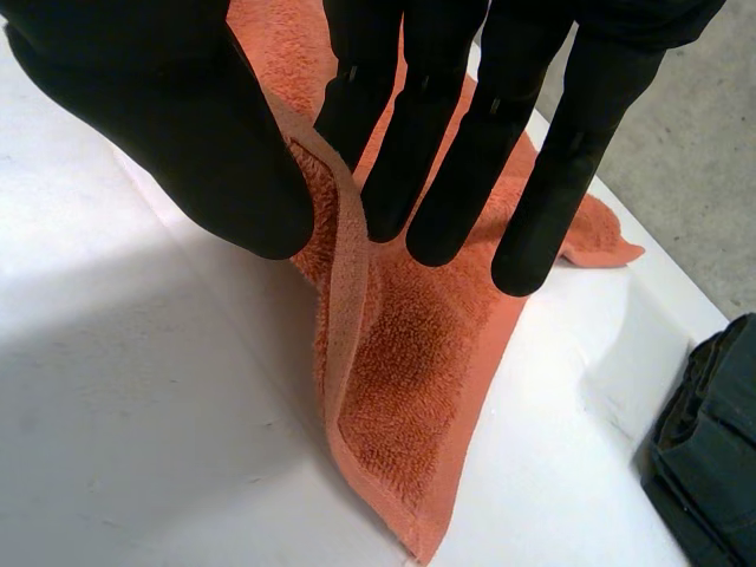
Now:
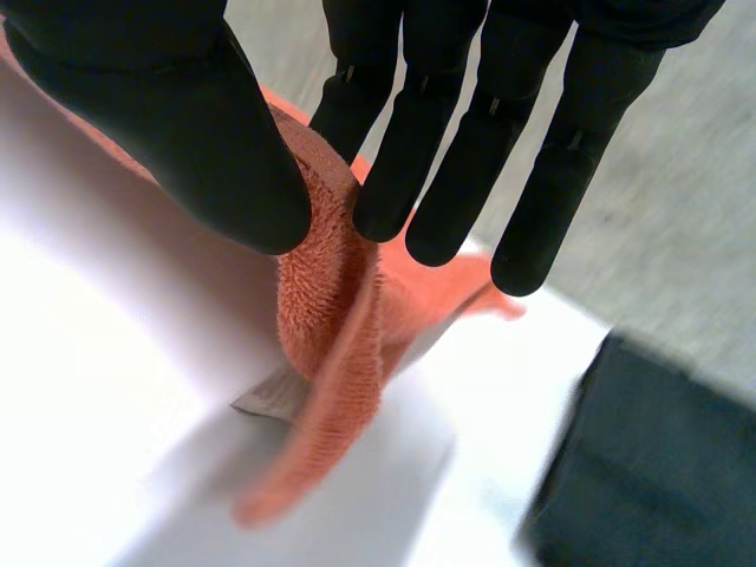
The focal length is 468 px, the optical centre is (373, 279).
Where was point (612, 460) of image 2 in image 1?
[743, 425]
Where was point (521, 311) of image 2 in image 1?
[645, 269]
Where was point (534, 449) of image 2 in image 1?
[650, 396]
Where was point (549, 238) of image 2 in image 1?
on the gripper
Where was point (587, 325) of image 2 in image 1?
[701, 299]
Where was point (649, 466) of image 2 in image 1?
out of view
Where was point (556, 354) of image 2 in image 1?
[673, 319]
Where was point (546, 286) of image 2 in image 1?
[667, 250]
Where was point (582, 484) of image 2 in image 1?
[715, 436]
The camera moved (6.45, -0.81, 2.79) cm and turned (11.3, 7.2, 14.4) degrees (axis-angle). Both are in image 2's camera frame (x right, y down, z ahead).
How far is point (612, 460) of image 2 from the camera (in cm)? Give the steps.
Match in image 1: (743, 425)
Lens distortion: small
With the camera's turn undone = (743, 425) rotated by (-11.3, -7.2, -14.4) degrees = (709, 424)
Shift in x = 709 - 612 = 97 px
Pixels from centre = 709 - 373 = 336 px
Depth = (focal length * move right - pixels from centre * move ahead) / shift = (468 * 6.45 - 336 * 2.79) / 97 = (3018.6 - 937.44) / 97 = 2081.16 / 97 = 21.5 cm
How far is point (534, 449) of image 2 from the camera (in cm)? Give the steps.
Match in image 1: (650, 396)
Lens distortion: small
With the camera's turn undone = (650, 396) rotated by (-11.3, -7.2, -14.4) degrees = (619, 421)
Shift in x = 619 - 534 = 85 px
Pixels from centre = 619 - 373 = 246 px
Depth = (focal length * move right - pixels from centre * move ahead) / shift = (468 * 6.45 - 246 * 2.79) / 85 = (3018.6 - 686.34) / 85 = 2332.26 / 85 = 27.4 cm
